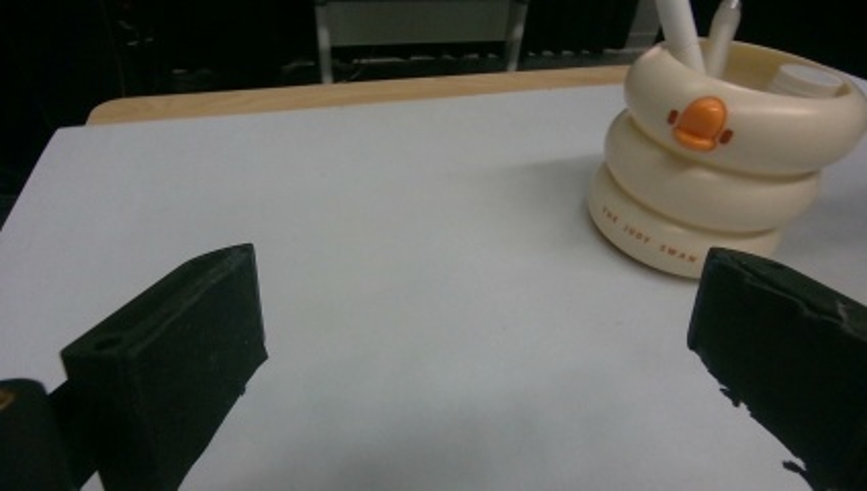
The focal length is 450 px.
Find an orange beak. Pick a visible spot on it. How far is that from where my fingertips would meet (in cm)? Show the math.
Where the fingertips would meet: at (471, 276), depth ≈ 11.4 cm
Orange beak: at (702, 123), depth ≈ 18.3 cm
Forward = object depth - fingertip depth = 18.3 - 11.4 = 6.9 cm
Right of the fingertips ≈ 10.2 cm
Down from the fingertips ≈ -5.8 cm
Total distance = sqrt(forward^2 + right^2 + down^2) = sqrt(6.9^2 + 10.2^2 + (-5.8)^2) = 13.6 cm
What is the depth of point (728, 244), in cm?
21.5
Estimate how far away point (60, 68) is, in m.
1.070
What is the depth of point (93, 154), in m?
0.288
